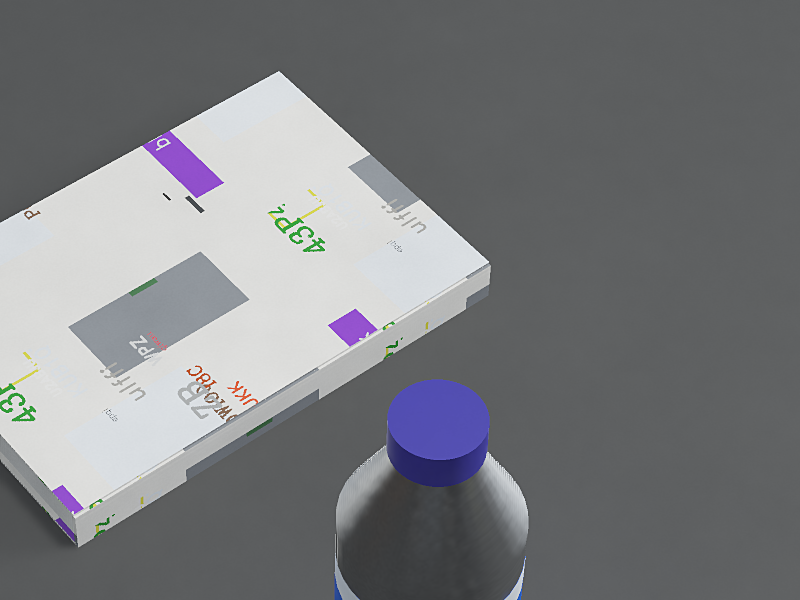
I'm trying to tell which is farther from the camera, the bottle at (431, 507) or pixel (270, 414).
Pixel (270, 414), by depth.

Looking at this photo, what's the depth of pixel (28, 329)? No need to be exact.
About 99 centimeters.

What's the range from the camera to the book at (207, 300)? No need to be exact.
Around 101 centimeters.

What's the z-distance of pixel (345, 459) from the camera? No need to be exact.
Estimated at 98 centimeters.

